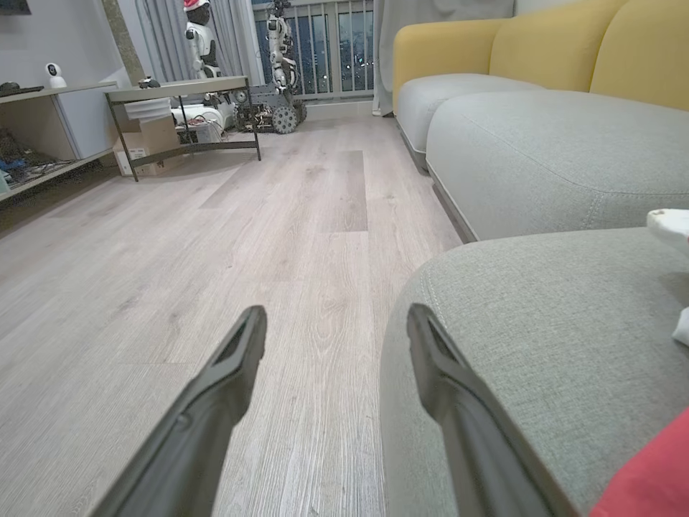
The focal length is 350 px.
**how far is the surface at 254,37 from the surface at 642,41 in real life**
2.944m.

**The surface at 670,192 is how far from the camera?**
0.483m.

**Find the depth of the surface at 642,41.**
1.105m.

